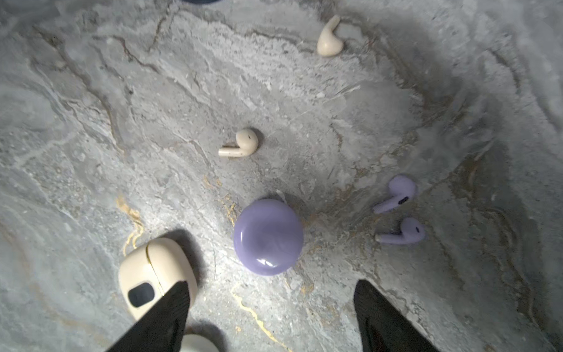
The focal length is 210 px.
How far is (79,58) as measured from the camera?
15.6 cm

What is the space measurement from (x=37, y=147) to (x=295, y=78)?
0.681 feet

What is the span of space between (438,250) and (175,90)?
234mm

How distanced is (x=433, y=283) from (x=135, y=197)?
23.9 centimetres

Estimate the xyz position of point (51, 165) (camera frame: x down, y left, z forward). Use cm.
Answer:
(-0.7, 18.0, 15.6)

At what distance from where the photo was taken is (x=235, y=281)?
0.161 meters

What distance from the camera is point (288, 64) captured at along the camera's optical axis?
0.163 meters

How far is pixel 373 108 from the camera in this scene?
0.165 m

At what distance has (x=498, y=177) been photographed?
0.169 m

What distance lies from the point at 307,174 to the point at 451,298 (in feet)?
0.468

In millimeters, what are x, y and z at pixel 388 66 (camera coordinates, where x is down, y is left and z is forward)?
(-79, -82, 166)

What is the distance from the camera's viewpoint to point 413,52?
0.546 ft

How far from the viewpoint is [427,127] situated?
16.7cm

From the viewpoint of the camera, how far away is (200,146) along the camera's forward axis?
0.160 m
